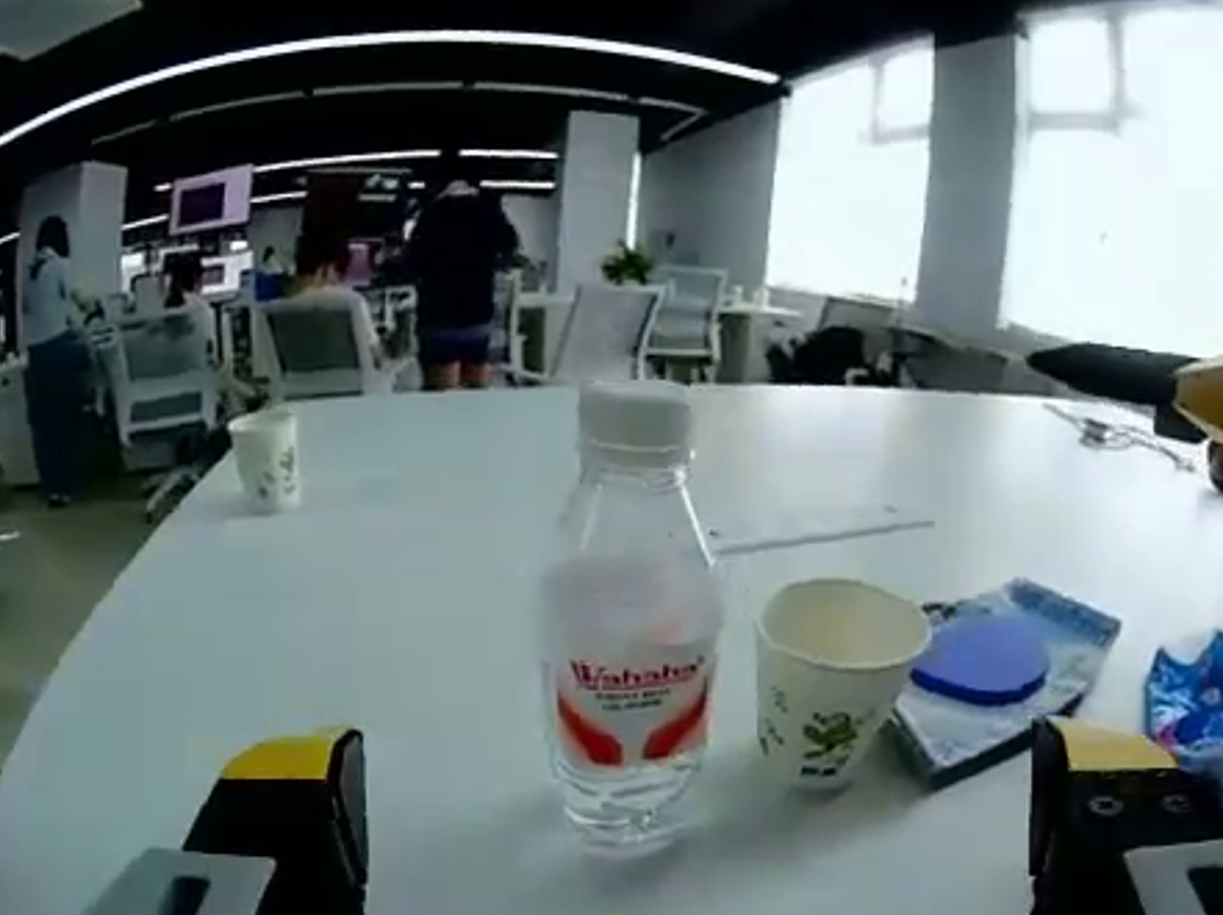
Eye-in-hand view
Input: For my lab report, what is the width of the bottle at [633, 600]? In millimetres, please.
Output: Approximately 51 mm.
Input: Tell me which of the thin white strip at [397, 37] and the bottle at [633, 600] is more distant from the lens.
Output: The thin white strip.
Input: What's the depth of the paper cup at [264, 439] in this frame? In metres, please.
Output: Approximately 0.422 m.
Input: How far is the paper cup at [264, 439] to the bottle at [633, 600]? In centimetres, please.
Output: Approximately 44.8 cm.
